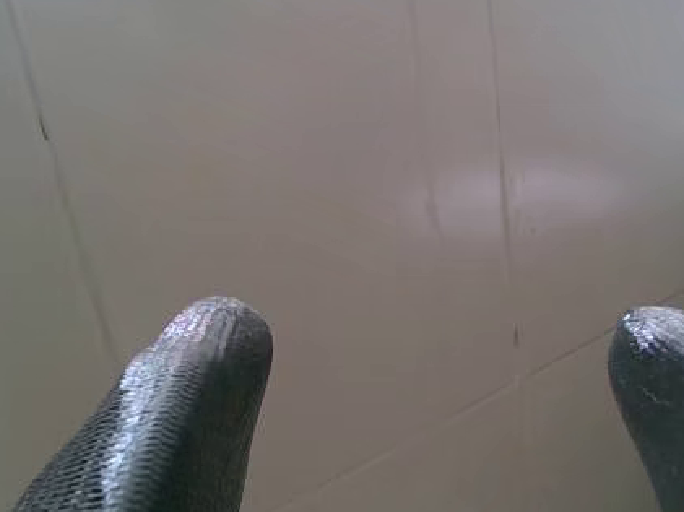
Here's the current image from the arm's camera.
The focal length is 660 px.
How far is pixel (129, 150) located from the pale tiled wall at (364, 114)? 94 mm.
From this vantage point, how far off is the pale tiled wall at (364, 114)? 272 mm.
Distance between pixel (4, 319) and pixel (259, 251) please 88 mm.
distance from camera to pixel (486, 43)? 298 mm.
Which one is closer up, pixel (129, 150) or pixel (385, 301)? Pixel (129, 150).
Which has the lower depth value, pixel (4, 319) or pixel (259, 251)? Pixel (4, 319).
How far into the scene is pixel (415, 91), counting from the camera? 283 mm.
